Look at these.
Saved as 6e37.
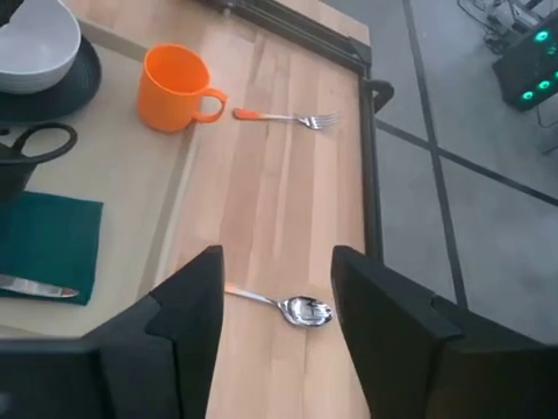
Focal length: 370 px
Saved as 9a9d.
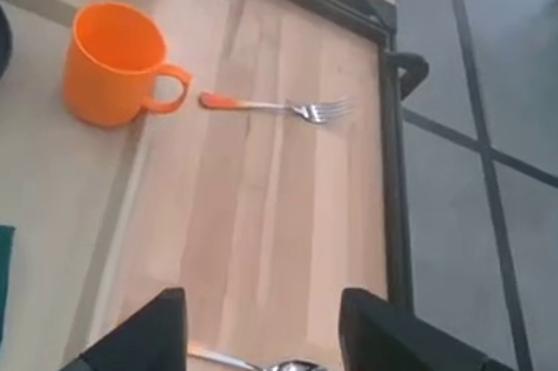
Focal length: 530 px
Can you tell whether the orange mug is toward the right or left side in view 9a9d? left
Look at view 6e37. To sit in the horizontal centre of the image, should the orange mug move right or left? right
